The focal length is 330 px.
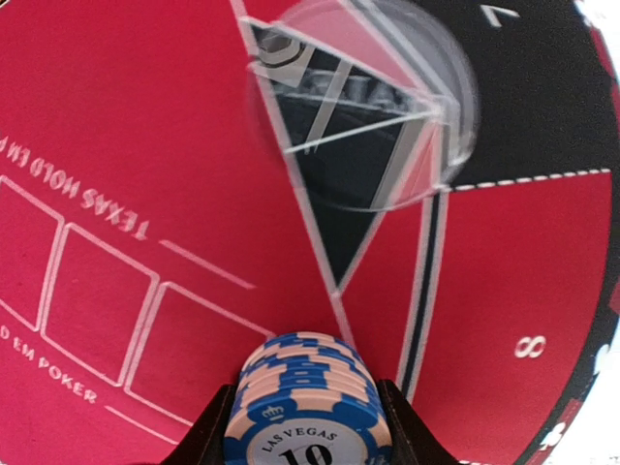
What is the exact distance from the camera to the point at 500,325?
0.311ft

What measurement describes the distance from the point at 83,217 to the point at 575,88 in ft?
0.564

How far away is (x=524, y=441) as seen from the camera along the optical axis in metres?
0.103

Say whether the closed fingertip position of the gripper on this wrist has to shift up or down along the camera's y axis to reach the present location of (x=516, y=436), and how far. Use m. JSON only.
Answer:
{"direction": "down", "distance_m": 0.036}

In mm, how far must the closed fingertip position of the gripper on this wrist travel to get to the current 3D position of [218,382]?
27

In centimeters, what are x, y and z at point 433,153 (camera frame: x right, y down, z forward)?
(3.6, -2.1, 8.5)

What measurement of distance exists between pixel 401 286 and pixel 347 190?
32mm

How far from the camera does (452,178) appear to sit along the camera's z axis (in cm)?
8.8

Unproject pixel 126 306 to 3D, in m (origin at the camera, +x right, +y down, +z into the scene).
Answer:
(-0.053, 0.023, 0.090)

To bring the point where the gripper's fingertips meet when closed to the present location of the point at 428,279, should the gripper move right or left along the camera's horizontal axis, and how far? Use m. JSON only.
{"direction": "right", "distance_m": 0.036}

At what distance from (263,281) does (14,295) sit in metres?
0.095

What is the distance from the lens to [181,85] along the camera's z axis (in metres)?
0.083

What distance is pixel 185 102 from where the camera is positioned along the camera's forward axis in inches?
3.28

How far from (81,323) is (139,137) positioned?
63mm

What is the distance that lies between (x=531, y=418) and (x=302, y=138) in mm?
142

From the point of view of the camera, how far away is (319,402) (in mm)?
62

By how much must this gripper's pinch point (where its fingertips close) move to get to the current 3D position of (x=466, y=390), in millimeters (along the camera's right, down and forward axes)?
(56, 4, 4)

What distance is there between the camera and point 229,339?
9.2 centimetres

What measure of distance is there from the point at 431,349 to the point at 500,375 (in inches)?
1.34

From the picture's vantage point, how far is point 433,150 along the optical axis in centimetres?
8.4

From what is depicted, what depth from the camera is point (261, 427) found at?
0.205ft

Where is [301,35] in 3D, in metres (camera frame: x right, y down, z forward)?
(0.000, -0.053, 0.080)
